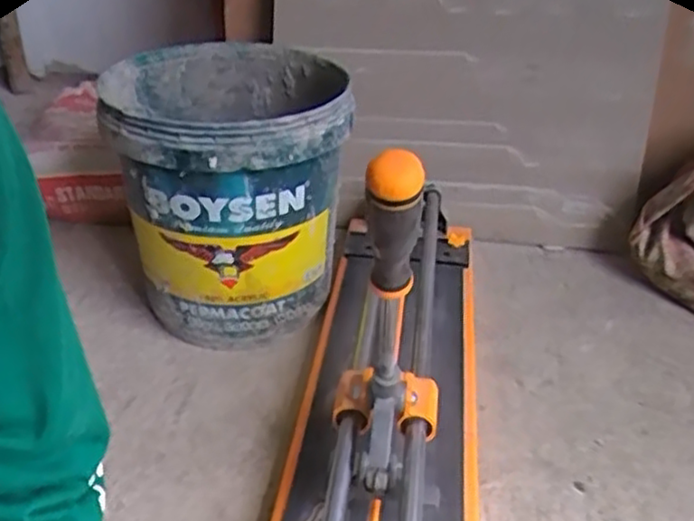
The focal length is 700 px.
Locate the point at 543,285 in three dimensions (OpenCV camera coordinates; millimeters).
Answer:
(293, 37, 1049)

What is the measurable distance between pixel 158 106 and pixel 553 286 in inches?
24.47

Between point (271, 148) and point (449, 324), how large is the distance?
1.063 ft

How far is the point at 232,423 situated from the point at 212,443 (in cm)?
3.4

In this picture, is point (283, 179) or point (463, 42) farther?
point (463, 42)

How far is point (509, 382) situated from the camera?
0.879 metres

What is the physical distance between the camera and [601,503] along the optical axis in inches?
29.08

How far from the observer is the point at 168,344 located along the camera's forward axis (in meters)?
0.917

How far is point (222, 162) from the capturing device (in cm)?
72.6

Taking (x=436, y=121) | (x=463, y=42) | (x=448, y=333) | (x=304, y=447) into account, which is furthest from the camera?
(x=436, y=121)

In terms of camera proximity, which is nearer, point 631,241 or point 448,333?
point 448,333

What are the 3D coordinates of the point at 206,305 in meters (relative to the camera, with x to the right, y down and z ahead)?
(-0.173, 0.055, 0.865)

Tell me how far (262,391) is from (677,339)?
22.75 inches

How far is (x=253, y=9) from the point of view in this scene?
1105 mm

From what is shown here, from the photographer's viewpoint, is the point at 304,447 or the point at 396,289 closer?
the point at 396,289

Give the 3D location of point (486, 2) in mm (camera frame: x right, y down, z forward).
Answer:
(187, -346, 944)

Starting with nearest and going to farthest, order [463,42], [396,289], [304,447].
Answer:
[396,289]
[304,447]
[463,42]

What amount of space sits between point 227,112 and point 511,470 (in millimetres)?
605

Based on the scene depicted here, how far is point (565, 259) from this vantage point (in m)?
1.108

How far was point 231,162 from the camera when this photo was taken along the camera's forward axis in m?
0.727

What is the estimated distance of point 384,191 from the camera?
1.279 feet

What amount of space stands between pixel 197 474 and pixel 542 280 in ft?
1.930

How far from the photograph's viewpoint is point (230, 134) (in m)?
0.721
